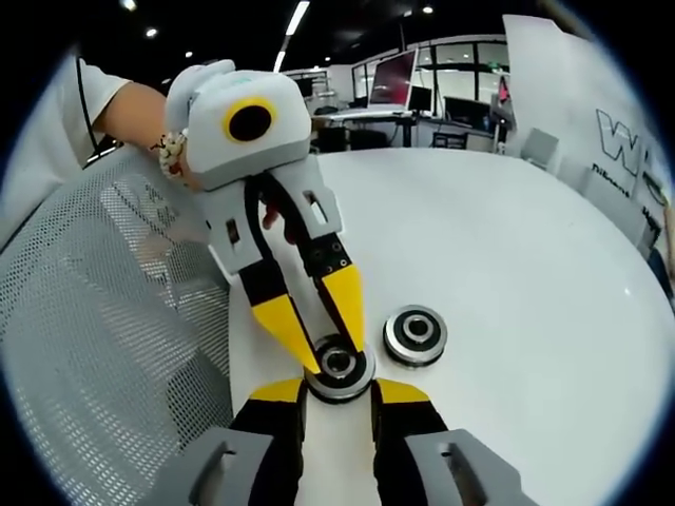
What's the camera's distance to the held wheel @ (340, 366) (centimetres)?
12.1 centimetres
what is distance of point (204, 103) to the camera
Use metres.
0.075 metres
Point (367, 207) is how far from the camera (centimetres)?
29.4 centimetres
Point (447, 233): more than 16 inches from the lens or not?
no
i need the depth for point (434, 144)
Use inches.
67.3 inches
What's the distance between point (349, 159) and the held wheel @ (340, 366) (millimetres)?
487 millimetres
